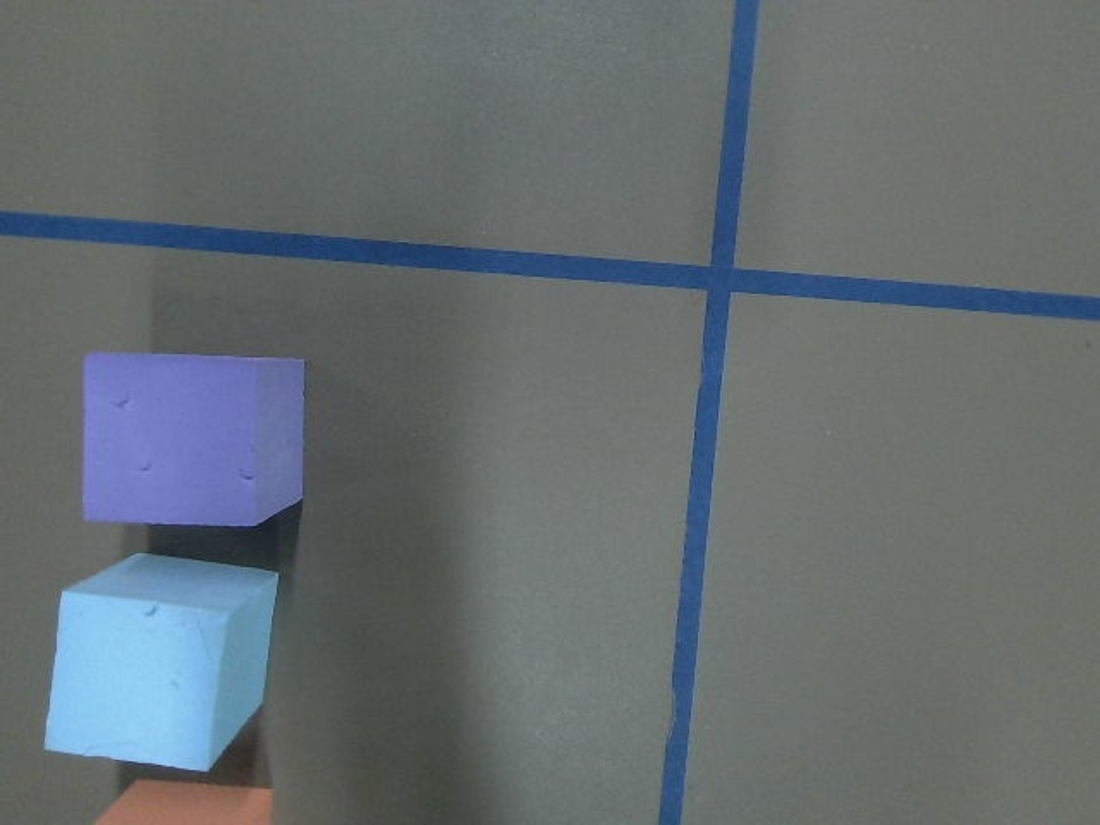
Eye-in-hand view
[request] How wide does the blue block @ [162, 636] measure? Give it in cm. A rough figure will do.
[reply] Approximately 8 cm
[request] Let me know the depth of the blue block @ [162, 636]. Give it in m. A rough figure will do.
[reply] Approximately 0.29 m
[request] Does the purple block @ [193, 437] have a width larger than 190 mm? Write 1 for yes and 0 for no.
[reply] 0
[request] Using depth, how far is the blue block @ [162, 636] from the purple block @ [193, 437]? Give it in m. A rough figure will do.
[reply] Approximately 0.07 m
